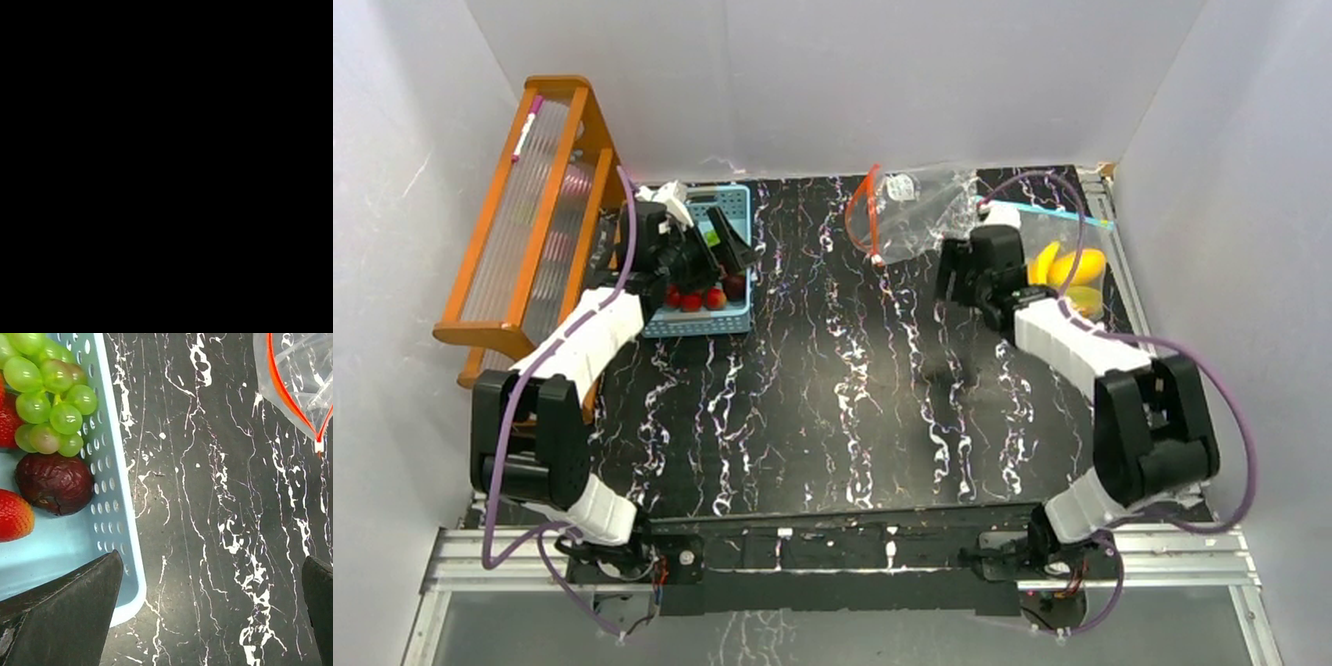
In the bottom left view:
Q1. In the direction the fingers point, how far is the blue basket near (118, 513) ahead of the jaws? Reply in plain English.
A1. The blue basket near (118, 513): 5.4 centimetres.

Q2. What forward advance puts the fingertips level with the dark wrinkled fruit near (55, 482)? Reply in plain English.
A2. Close to 6.5 centimetres.

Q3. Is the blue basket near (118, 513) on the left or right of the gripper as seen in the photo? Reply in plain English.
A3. Looks like left.

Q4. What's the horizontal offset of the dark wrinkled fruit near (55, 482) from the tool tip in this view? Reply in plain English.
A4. For the dark wrinkled fruit near (55, 482): 10.1 centimetres to the left.

